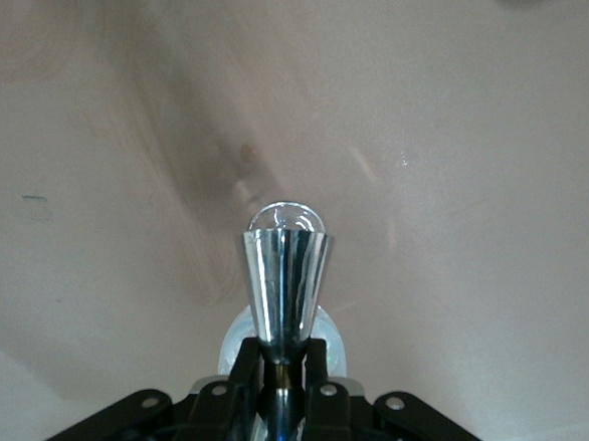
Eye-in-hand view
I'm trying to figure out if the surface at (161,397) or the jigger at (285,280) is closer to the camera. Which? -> the surface at (161,397)
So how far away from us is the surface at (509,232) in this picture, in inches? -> That's 14.0 in.
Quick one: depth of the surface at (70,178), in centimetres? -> That's 32.7 cm.
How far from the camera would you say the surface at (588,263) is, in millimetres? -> Close to 375 mm.
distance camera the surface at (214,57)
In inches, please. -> Around 11.0 in.
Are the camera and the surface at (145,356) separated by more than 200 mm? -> Yes.
